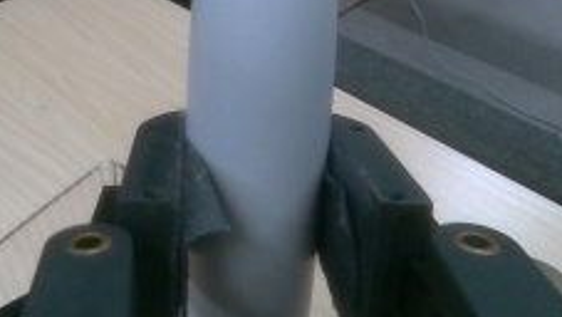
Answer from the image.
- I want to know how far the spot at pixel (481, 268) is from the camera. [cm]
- 6.7 centimeters.
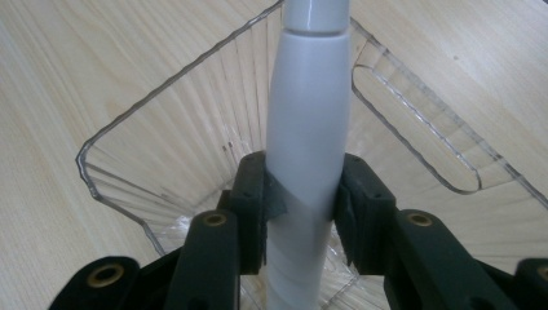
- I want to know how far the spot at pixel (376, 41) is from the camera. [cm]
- 22.7 centimeters.
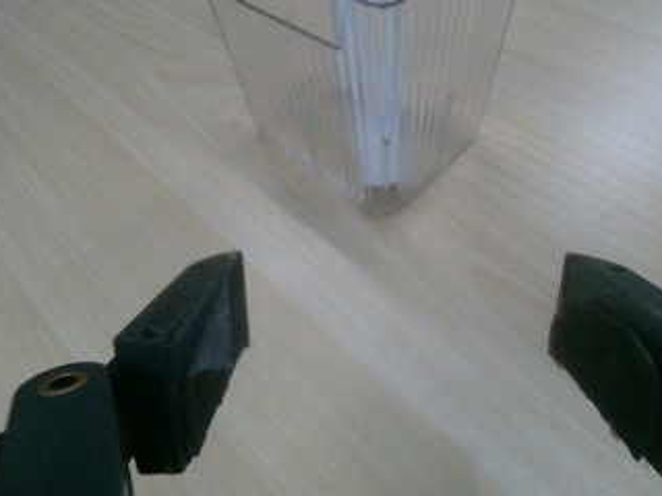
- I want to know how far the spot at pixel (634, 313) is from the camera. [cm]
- 7.3 centimeters.
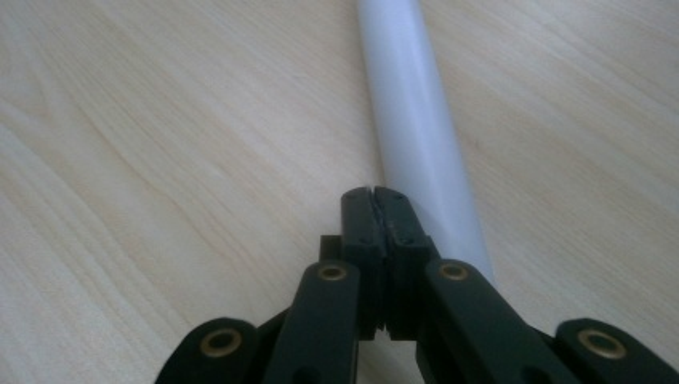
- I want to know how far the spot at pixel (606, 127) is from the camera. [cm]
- 13.2 centimeters.
